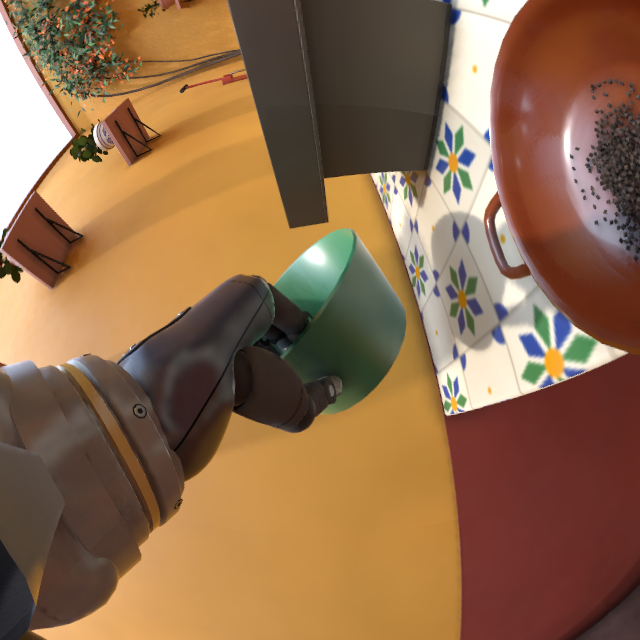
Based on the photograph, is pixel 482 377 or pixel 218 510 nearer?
pixel 482 377

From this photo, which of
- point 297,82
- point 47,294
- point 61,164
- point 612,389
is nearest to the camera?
point 297,82

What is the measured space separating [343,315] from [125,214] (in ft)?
3.00

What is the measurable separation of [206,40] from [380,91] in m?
2.52

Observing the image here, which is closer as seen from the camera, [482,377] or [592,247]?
[592,247]

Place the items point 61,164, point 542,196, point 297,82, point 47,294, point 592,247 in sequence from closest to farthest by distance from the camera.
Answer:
point 592,247 < point 542,196 < point 297,82 < point 47,294 < point 61,164

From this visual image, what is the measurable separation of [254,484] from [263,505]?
0.125ft

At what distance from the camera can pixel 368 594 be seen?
0.28 m

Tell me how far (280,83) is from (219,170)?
0.67m

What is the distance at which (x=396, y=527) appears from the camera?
326mm

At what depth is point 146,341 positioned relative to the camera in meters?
0.08

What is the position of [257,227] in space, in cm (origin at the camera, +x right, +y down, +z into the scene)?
(-14.2, -20.9, 58.7)

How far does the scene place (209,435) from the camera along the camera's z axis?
0.07m

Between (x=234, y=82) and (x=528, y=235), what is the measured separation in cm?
186.6

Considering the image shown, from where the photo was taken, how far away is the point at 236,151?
0.75 meters

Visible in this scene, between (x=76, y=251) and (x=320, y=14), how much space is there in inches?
40.35

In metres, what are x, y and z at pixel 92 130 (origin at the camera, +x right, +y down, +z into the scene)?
(-1.082, -0.901, 0.755)

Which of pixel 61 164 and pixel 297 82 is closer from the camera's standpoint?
pixel 297 82

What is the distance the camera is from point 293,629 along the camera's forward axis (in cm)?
25.1

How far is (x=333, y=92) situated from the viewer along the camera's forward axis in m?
0.20

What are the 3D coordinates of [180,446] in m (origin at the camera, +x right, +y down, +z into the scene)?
(-0.038, 0.035, 0.063)

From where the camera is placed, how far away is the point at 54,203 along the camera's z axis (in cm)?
93.8

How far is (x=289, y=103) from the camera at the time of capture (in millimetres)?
181
